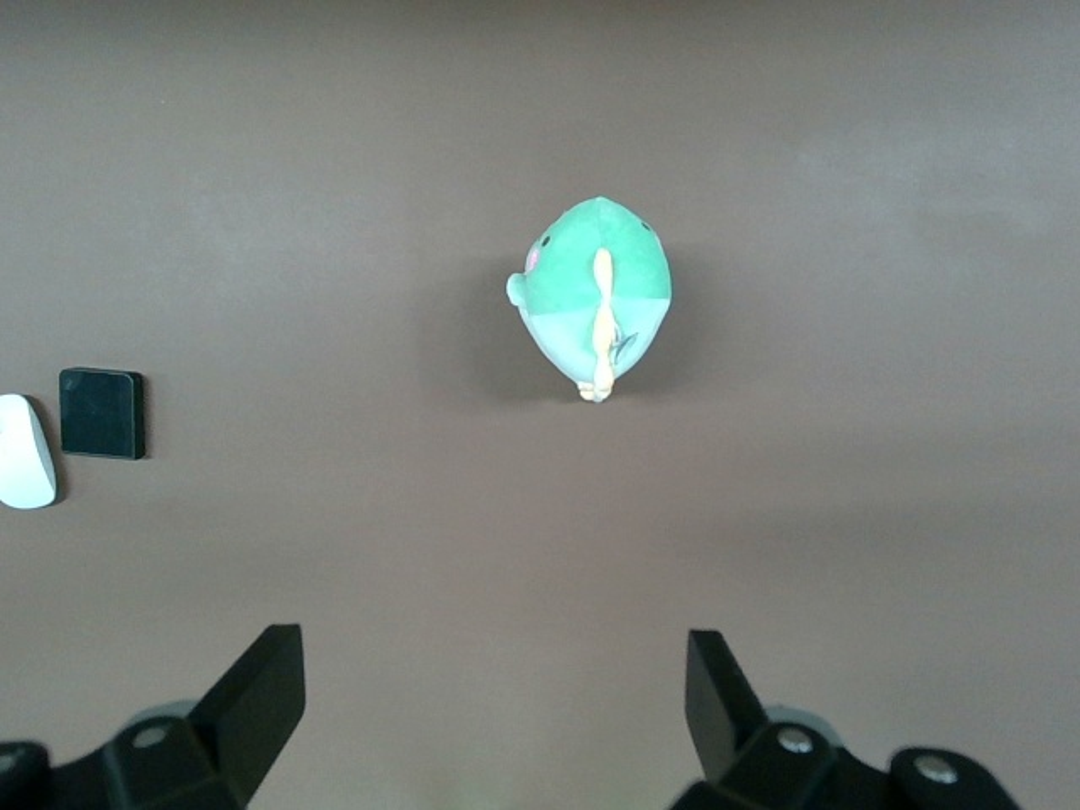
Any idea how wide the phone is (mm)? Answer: 80 millimetres
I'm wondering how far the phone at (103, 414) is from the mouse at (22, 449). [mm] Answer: 87 millimetres
